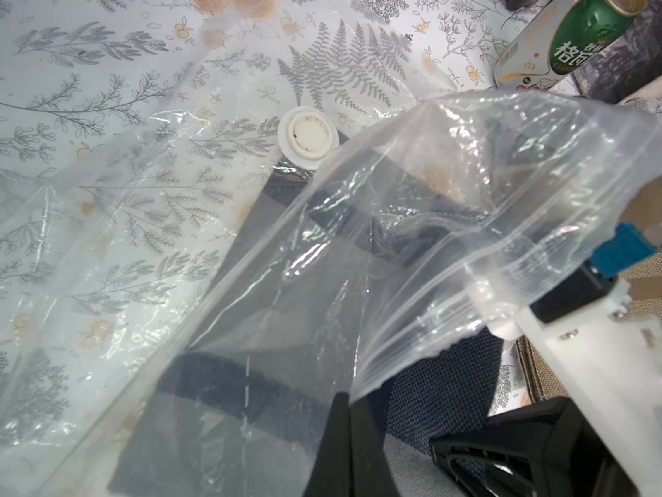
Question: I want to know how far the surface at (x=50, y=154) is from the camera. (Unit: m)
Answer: 0.231 m

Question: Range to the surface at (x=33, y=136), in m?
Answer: 0.230 m

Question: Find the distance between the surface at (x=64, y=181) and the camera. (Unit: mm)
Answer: 230 mm

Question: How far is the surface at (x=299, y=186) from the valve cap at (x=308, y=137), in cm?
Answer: 4.7 cm

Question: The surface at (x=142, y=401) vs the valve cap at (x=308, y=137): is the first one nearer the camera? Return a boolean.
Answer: True

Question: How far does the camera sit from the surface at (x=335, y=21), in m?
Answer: 0.298 m

